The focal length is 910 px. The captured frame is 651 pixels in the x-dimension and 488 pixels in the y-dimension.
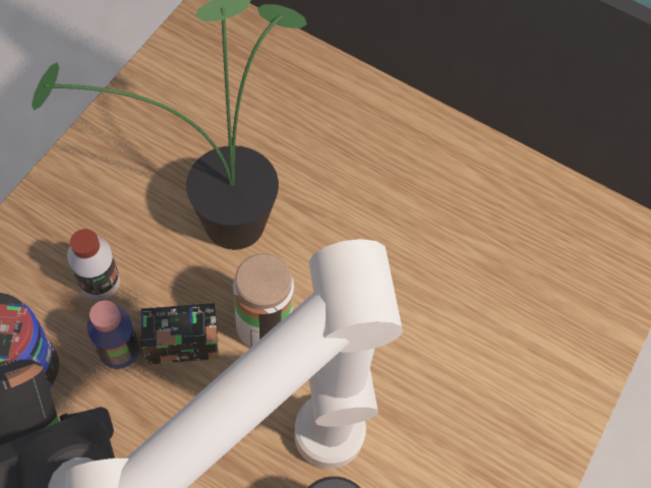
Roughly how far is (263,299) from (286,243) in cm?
19.2

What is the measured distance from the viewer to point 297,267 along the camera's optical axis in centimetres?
110.0

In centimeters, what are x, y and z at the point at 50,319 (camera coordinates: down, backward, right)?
(8.8, -105.2, -31.8)

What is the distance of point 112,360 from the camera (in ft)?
3.293

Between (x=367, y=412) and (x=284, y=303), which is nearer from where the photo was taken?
(x=367, y=412)

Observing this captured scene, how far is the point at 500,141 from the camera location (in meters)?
1.201

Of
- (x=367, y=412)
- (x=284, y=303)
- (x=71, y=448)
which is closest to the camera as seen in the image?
(x=71, y=448)

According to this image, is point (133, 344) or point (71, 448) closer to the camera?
point (71, 448)

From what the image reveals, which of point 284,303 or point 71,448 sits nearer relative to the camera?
point 71,448

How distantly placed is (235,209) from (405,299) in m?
0.234

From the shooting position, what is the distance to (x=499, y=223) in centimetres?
114.5

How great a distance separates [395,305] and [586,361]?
19.95 inches

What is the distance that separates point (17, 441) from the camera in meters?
0.762

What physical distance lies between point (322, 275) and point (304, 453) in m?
0.388

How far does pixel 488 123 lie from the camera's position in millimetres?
1205

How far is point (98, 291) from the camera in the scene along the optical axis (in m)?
1.045

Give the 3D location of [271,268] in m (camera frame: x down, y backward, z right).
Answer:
(0.026, -0.948, -0.057)

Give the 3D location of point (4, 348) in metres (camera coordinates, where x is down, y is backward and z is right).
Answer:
(0.103, -0.896, -0.316)

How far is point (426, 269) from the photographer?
3.640 feet

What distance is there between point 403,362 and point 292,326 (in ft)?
1.433

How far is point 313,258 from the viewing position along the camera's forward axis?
0.659 metres

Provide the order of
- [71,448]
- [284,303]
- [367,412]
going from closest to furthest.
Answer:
1. [71,448]
2. [367,412]
3. [284,303]

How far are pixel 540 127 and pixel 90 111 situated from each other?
582mm
